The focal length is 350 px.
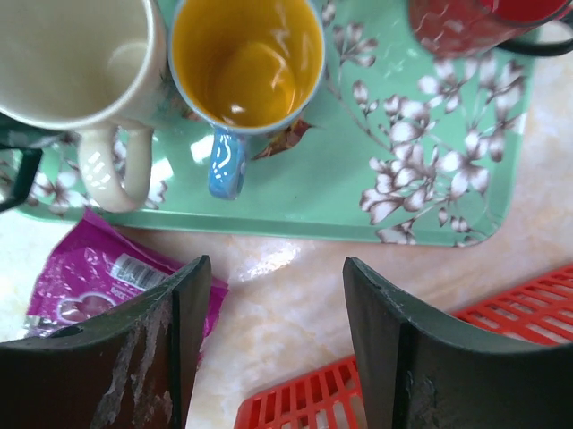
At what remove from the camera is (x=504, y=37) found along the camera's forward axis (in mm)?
245

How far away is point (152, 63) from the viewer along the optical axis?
16.3 centimetres

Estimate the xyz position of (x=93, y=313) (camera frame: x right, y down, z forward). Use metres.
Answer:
(-0.142, 0.071, 0.256)

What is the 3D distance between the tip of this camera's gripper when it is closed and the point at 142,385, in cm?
8.0

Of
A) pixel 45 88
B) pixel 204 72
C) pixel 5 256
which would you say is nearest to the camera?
pixel 45 88

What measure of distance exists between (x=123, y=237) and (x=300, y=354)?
0.20 m

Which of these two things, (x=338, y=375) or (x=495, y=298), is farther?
(x=495, y=298)

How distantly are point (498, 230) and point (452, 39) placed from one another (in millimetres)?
187

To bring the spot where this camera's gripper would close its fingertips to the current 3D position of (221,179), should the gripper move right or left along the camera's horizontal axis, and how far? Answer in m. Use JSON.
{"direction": "left", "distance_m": 0.035}

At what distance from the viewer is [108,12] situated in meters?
0.22

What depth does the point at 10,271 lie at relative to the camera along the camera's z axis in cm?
30.7

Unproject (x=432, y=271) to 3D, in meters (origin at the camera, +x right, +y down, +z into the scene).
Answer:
(0.144, 0.053, 0.344)

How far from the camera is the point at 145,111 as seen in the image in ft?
0.64

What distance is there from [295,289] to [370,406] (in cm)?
22.7

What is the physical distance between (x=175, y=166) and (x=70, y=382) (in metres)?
0.27

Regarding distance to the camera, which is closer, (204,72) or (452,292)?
(204,72)

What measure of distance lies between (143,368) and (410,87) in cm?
31.1

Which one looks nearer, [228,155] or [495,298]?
[228,155]

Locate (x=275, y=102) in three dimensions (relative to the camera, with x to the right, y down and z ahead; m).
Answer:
(-0.009, -0.097, 0.296)

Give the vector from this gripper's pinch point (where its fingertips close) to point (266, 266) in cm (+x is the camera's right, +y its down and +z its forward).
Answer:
(-1.5, 2.6, 17.8)

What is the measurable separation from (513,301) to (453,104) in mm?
192

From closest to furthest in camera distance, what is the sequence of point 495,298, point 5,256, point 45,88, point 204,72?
1. point 45,88
2. point 204,72
3. point 5,256
4. point 495,298

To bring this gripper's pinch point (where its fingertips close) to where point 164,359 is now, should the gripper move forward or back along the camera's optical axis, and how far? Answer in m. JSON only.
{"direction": "back", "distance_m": 0.059}

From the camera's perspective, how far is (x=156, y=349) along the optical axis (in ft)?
0.28

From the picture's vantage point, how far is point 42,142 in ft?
0.81

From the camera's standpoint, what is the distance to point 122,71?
286 millimetres

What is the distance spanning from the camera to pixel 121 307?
0.299 ft
